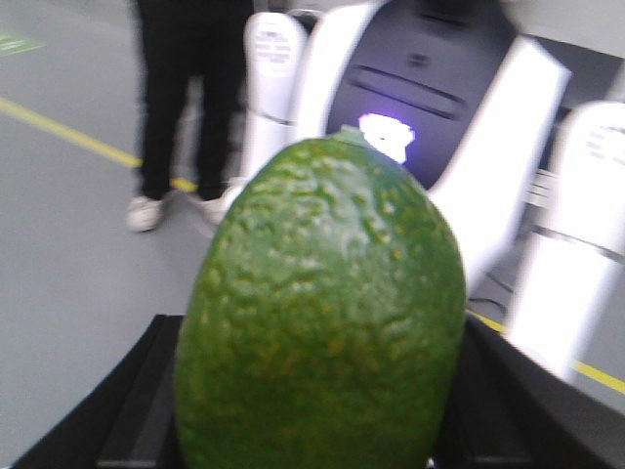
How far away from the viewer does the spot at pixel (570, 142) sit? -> 530 millimeters
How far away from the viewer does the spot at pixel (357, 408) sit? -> 80 millimeters
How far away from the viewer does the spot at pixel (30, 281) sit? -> 1765 millimeters
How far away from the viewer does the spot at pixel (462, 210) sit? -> 547 millimeters
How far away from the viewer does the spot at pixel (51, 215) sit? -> 2079 millimeters
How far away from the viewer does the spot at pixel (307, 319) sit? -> 78 millimeters
